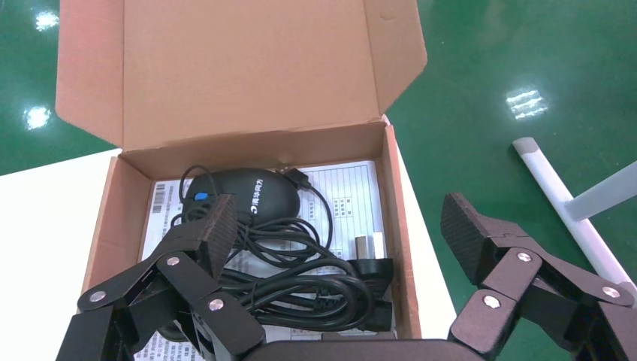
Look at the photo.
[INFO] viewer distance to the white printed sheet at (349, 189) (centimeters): 29
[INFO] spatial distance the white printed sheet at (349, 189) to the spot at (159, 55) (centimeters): 20
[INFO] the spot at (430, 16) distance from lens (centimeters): 128
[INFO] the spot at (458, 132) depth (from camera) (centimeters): 109
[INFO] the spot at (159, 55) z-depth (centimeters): 28
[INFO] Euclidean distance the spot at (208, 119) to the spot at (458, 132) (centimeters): 100
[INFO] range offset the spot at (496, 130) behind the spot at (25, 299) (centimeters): 79
